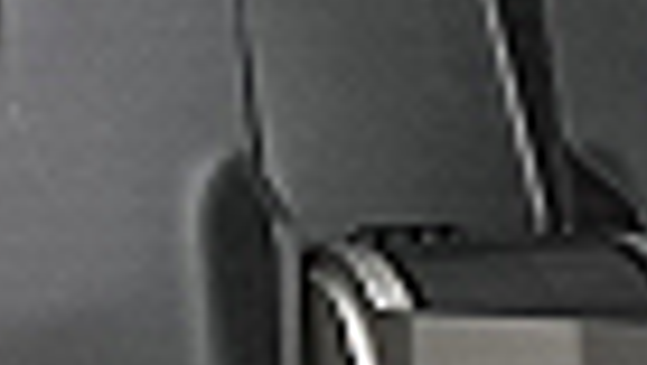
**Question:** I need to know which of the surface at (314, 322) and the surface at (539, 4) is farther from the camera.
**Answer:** surface at (539, 4)

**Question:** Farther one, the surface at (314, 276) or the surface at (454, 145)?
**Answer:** surface at (454, 145)

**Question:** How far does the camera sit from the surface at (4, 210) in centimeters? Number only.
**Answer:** 38.9

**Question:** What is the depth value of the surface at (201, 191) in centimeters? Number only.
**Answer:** 42.3

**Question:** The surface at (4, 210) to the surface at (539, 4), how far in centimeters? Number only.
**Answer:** 34.9

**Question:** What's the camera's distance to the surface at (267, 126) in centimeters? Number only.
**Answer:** 48.5

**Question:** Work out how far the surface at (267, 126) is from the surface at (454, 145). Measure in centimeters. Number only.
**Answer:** 12.2

